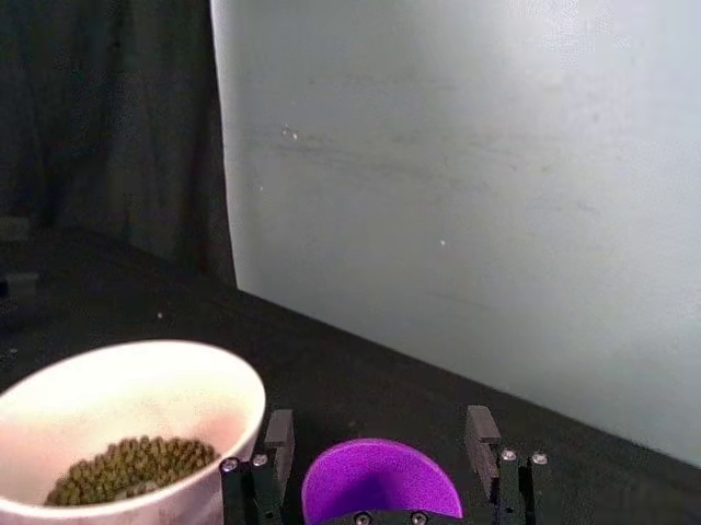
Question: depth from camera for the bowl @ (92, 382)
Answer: About 25.9 cm.

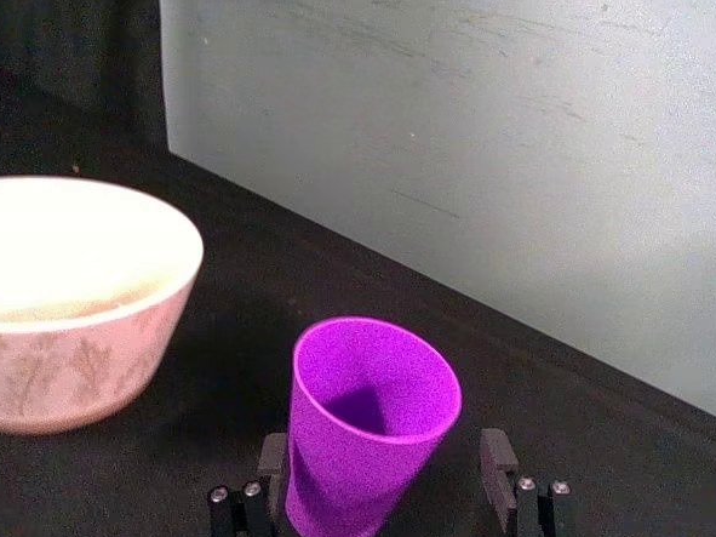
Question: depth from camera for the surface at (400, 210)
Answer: About 75.7 cm.

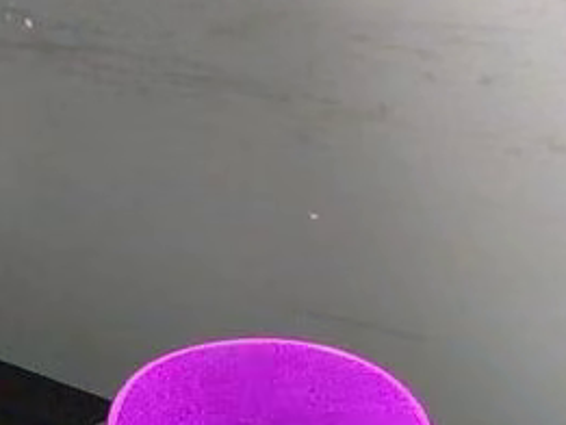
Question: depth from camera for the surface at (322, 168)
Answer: About 75.1 cm.

